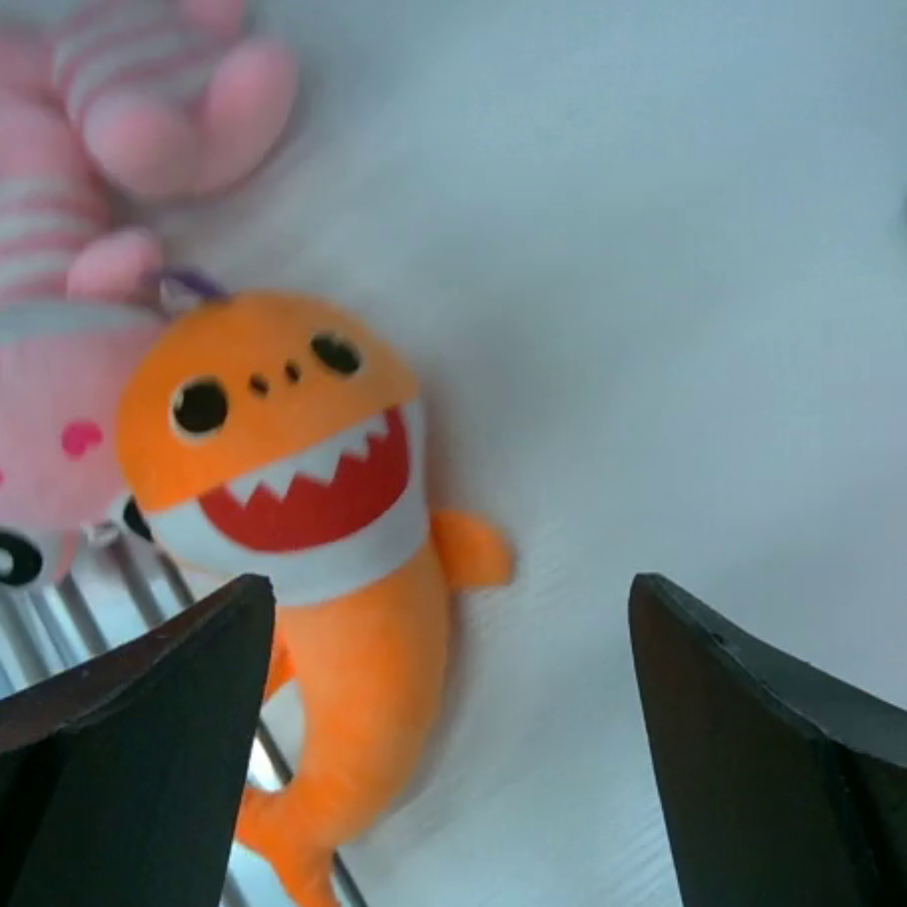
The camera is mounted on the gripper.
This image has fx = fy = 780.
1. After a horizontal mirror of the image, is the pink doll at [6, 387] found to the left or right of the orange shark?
right
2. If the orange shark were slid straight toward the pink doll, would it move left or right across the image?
left
